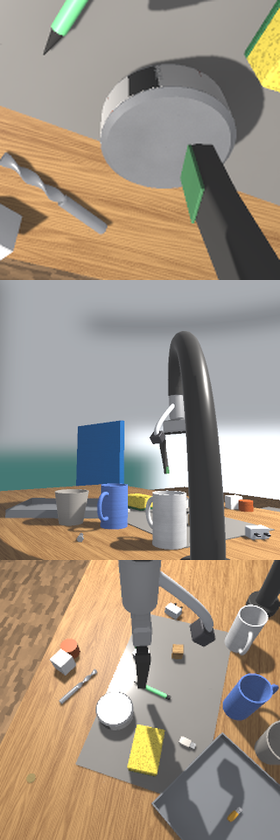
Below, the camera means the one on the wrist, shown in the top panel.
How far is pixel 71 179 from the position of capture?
301mm

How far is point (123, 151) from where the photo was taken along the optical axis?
0.765 ft

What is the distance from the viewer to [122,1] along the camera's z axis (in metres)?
0.205

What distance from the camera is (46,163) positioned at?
0.288 metres

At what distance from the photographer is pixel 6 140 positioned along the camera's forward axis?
0.884ft
